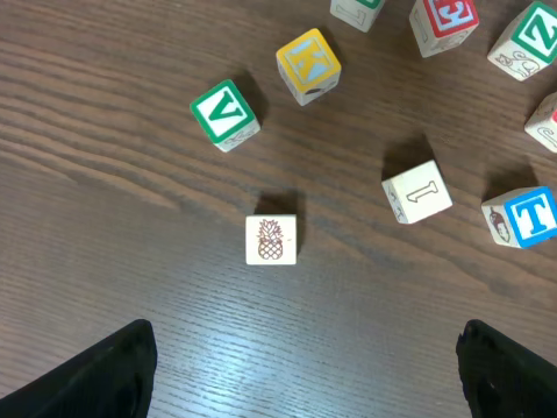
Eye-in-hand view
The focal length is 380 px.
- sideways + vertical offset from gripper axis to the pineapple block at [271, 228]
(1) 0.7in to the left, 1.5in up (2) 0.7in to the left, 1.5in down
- (2)
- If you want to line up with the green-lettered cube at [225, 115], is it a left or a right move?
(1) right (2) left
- (2)
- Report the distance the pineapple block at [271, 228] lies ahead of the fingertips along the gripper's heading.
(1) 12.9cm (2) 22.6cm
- (1)
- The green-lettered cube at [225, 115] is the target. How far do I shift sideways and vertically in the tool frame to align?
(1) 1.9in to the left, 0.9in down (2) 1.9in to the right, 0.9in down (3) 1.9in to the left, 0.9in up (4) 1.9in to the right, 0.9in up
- (3)
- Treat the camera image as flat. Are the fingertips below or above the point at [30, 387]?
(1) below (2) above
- (2)
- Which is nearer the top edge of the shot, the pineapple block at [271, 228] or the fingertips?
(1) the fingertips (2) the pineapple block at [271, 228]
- (2)
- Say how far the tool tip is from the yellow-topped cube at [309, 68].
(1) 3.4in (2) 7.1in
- (2)
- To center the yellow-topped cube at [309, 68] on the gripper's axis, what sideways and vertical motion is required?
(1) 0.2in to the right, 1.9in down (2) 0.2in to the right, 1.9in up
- (2)
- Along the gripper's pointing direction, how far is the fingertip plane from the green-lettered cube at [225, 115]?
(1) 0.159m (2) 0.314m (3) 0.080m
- (1)
